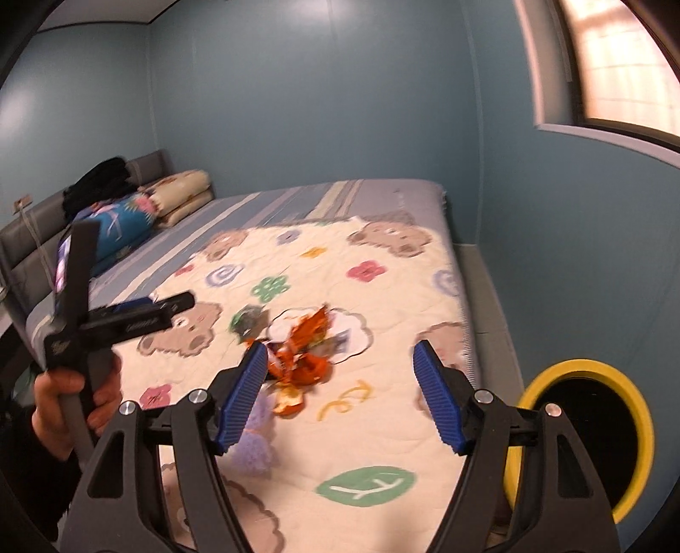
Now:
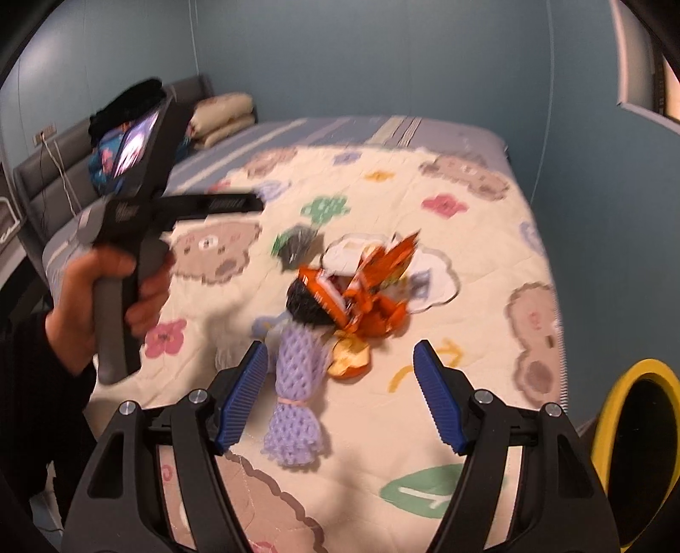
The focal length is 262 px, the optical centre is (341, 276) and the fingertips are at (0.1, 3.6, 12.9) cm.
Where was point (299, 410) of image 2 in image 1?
[253, 435]
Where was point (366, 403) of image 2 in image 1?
[302, 429]
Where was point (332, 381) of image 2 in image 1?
[278, 418]
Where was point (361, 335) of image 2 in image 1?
[296, 384]
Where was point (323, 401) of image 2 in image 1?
[272, 432]
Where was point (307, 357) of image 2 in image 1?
[255, 401]
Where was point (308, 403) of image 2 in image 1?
[260, 432]
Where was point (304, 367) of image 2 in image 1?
[253, 407]
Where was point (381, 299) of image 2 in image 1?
[308, 357]
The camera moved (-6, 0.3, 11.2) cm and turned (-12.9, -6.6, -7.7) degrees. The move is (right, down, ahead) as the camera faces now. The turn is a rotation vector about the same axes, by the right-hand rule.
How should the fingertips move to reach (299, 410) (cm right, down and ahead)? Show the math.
Same point in image 1: (253, 435)
Lens distortion: too large to triangulate
Estimated depth ~ 18.7 cm
Right of the camera ~ -3.3 cm
Down from the camera ~ 10.7 cm
Offset = (right, down, depth) - fingertips = (-3.3, 10.7, 18.7) - (0.1, 3.6, 12.9) = (-3.4, 7.1, 5.8) cm
Between the fingers? no
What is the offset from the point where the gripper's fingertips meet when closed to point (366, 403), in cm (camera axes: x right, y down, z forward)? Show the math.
Same point in image 1: (302, 429)
Lens distortion: too large to triangulate
Estimated depth ~ 22.5 cm
Right of the camera ~ 2.4 cm
Down from the camera ~ 11.9 cm
Offset = (right, down, depth) - fingertips = (2.4, 11.9, 22.5) - (0.1, 3.6, 12.9) = (2.3, 8.3, 9.6) cm
Between the fingers? no
